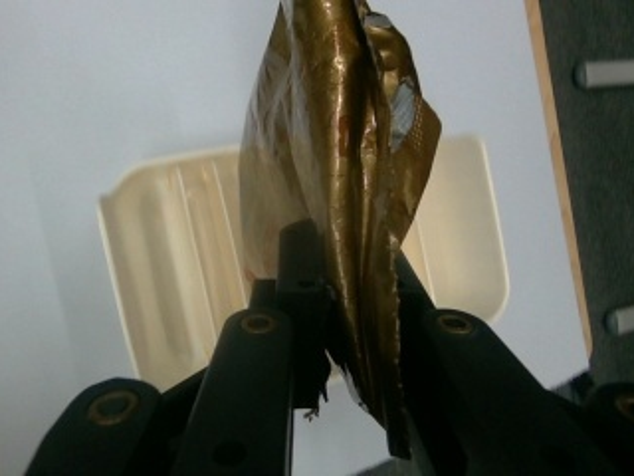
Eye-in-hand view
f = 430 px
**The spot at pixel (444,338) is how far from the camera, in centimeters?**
7.2 cm

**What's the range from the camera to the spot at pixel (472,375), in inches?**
2.5 in

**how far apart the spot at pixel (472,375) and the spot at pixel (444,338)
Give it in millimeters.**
9 mm

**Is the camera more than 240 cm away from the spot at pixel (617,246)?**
no

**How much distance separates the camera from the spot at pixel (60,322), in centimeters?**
27.1 cm

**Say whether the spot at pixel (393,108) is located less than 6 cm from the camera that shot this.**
no

